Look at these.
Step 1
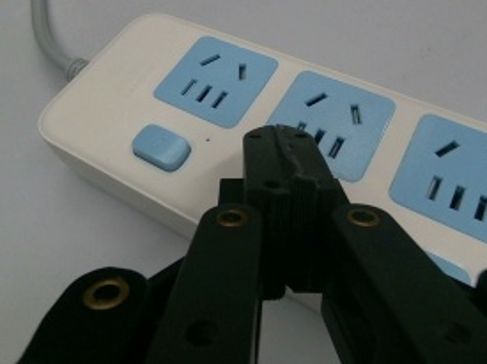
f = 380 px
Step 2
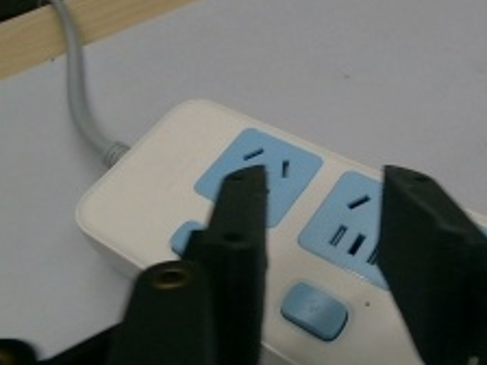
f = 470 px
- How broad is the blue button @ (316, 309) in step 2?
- 1.2 centimeters.
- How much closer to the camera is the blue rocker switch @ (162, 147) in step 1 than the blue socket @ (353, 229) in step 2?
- 2.7 centimeters.
